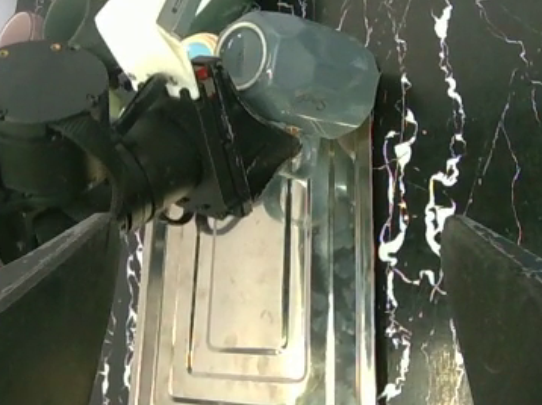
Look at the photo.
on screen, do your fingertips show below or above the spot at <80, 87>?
below
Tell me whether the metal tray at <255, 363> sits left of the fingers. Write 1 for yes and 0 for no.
1
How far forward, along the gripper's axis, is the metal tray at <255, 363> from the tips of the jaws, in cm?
10 centimetres
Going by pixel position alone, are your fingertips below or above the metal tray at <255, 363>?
above
